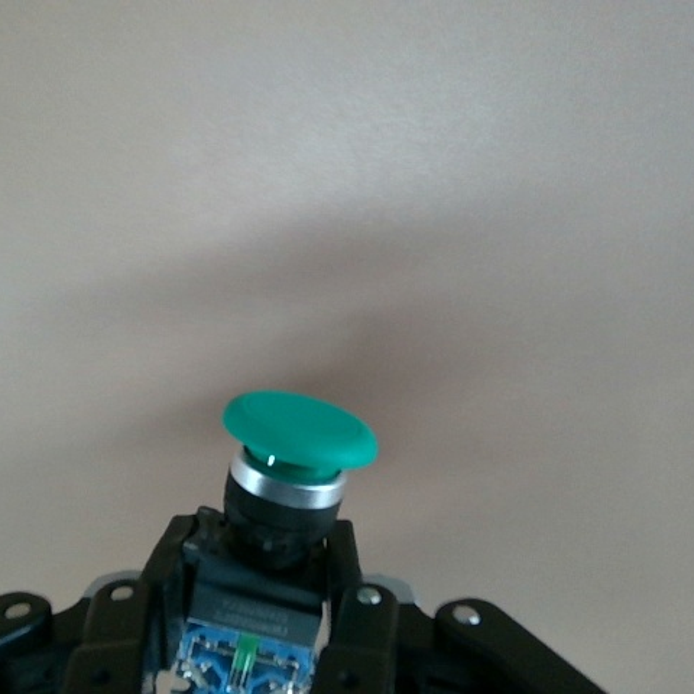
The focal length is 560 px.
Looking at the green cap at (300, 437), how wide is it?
My estimate is 1.5 in.

